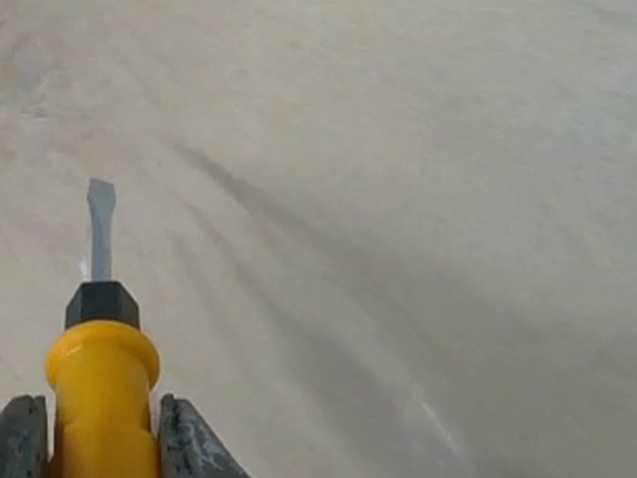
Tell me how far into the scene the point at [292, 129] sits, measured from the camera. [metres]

0.192 metres

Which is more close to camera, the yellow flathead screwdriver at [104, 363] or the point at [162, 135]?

The yellow flathead screwdriver at [104, 363]

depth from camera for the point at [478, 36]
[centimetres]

16.9 centimetres

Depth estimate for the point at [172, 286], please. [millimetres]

212 millimetres

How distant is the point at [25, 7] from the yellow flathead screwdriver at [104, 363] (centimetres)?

16.0 centimetres

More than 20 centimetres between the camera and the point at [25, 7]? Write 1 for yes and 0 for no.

1

